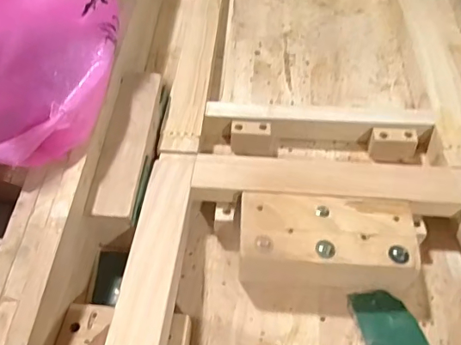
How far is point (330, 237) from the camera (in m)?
0.475
